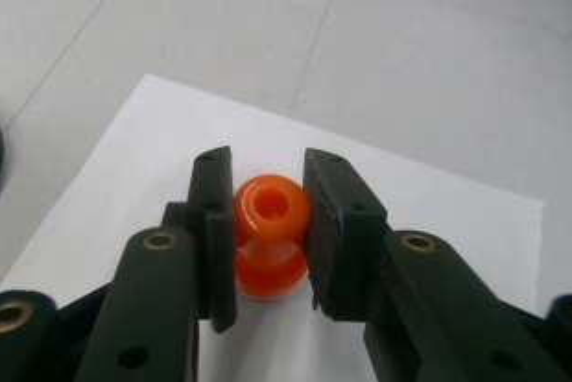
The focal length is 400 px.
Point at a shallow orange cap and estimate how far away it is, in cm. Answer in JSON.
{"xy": [270, 198], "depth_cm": 10.1}
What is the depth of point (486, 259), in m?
0.124
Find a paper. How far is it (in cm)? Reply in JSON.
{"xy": [286, 377], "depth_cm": 10.6}
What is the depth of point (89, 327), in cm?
7.0
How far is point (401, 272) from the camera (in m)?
0.068
